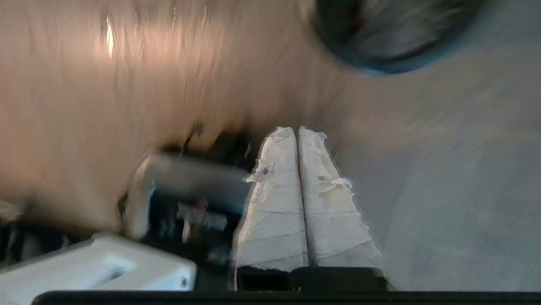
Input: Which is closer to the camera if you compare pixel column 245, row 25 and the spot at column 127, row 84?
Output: Pixel column 245, row 25
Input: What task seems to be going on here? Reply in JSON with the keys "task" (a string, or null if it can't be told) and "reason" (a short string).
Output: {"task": null, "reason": "The view is blurry and no clear action on an object can be seen."}
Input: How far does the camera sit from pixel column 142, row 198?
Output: 658 millimetres
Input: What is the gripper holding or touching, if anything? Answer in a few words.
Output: nothing that can be seen
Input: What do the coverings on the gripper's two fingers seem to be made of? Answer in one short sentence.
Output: They seem to be made of whitish tape wrapped around the fingers.
